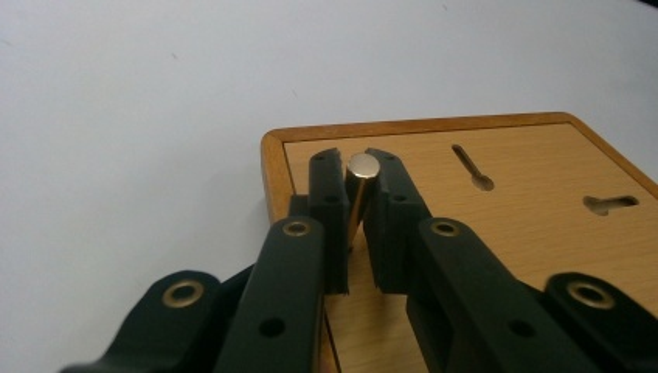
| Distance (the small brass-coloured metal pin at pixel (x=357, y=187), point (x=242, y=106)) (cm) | 13.0 |
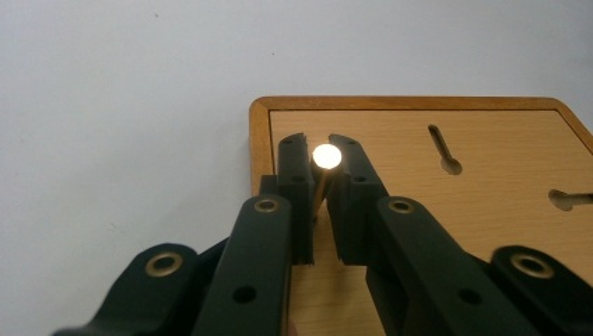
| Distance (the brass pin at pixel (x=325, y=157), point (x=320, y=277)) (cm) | 3.8 |
